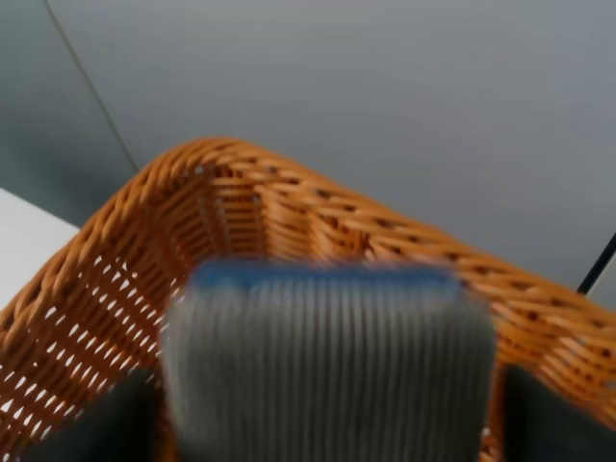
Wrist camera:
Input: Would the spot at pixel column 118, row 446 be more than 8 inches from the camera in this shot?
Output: no
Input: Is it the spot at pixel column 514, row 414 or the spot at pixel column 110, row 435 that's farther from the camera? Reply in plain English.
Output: Between the spot at pixel column 110, row 435 and the spot at pixel column 514, row 414, the one that lies farther from the camera is the spot at pixel column 514, row 414.
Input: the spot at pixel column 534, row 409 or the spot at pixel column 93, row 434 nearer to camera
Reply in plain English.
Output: Between the spot at pixel column 534, row 409 and the spot at pixel column 93, row 434, the one that comes first in depth is the spot at pixel column 93, row 434.
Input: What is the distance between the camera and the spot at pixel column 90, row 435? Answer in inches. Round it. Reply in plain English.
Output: In this image, the depth of the spot at pixel column 90, row 435 is roughly 3 inches.
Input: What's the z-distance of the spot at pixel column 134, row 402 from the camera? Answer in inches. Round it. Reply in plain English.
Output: Along the camera's viewing axis, the spot at pixel column 134, row 402 is 4 inches out.
